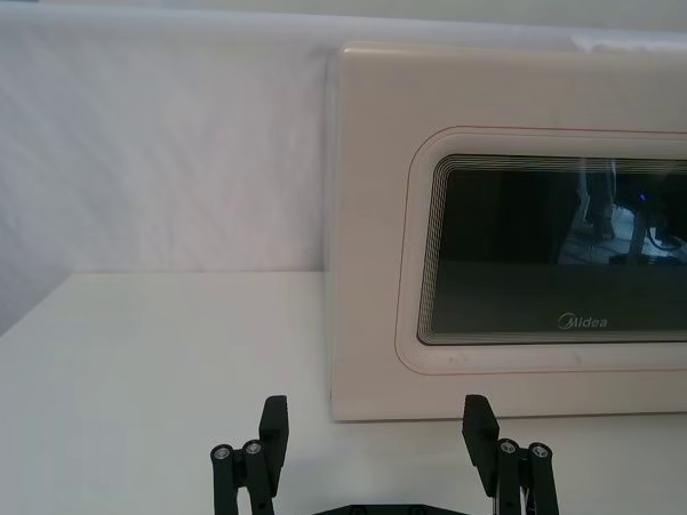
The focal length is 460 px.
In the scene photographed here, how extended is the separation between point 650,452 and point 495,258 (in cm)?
17.8

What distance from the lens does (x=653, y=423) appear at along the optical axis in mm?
327

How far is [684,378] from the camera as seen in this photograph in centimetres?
31.6

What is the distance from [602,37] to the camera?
0.51 metres

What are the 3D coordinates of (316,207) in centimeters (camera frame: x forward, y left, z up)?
(55.4, 3.3, 6.1)

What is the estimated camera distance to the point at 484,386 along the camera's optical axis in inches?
12.12

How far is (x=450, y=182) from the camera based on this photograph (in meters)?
0.25

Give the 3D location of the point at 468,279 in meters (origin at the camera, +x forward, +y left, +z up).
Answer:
(0.280, -0.077, -0.013)

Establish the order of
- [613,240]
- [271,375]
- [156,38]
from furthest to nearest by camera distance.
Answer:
[156,38], [271,375], [613,240]

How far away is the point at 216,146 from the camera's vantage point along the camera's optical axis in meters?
0.51

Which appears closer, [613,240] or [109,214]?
[613,240]

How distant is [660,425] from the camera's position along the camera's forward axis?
32.6 cm

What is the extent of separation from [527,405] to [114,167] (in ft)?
1.55

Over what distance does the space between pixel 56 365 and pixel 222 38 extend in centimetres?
34.6

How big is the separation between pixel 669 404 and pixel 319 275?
1.236 feet

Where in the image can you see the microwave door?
(574, 255)

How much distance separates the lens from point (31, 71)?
454mm

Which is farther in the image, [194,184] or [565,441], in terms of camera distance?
[194,184]
